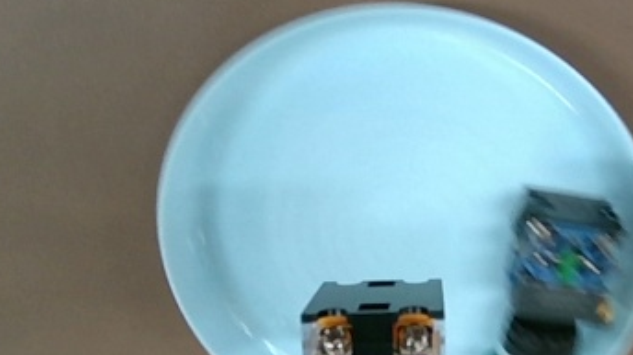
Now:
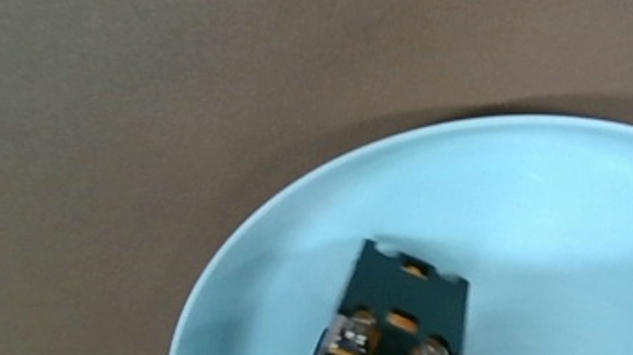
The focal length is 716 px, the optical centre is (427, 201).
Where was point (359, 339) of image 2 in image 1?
moved
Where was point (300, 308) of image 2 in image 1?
[255, 154]
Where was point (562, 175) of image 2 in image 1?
[430, 56]
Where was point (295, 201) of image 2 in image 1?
[250, 68]
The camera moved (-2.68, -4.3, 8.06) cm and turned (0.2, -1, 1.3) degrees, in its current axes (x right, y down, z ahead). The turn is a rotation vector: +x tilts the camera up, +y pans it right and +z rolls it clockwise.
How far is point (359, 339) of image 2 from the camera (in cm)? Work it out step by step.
In image 1: it moved, so can't triangulate
Estimated depth: about 16.2 cm
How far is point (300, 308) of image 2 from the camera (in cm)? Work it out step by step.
In image 1: (255, 154)
Lens distortion: small
Without the rotation = (255, 154) rotated by (-0.2, 1, -1.3) degrees = (267, 160)
Disparity in y = 160 - 308 = -148 px
Pixels from centre = 160 - 201 = -41 px
Depth = (focal length * move down - pixels from centre * move ahead) / disparity = (716 * (-4.3) - (-41) * 8.06) / (-148) = (-3078.8 - (-330.46)) / (-148) = -2748.34 / (-148) = 18.6 cm
